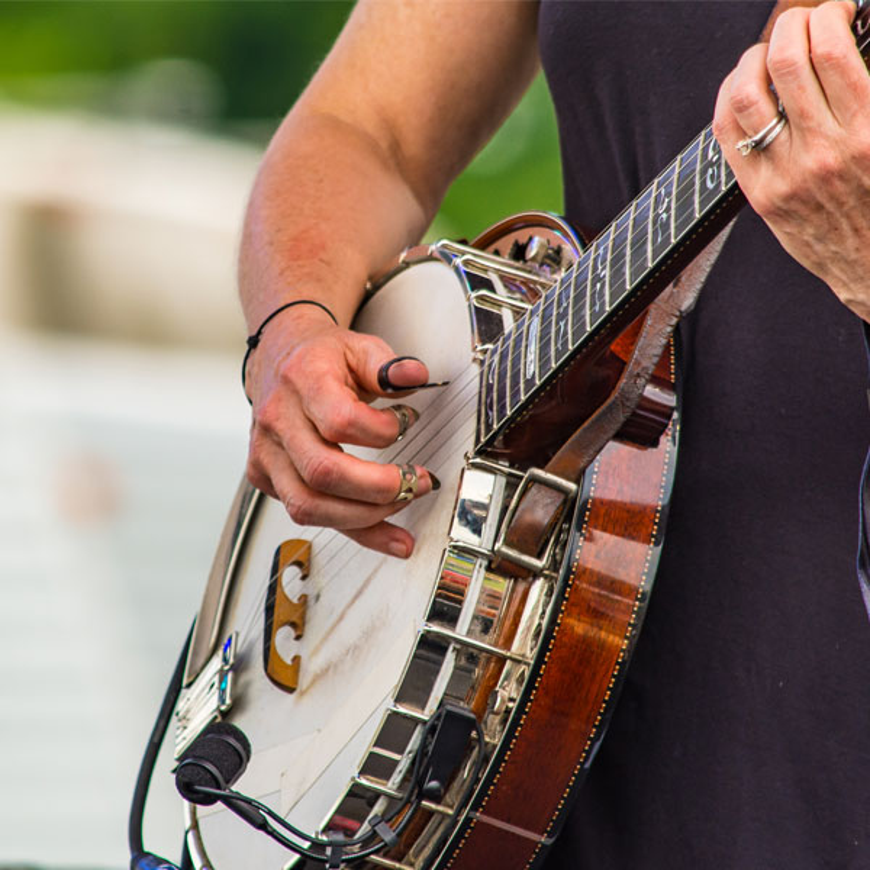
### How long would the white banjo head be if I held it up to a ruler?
27.7 cm

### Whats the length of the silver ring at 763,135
2.0 cm

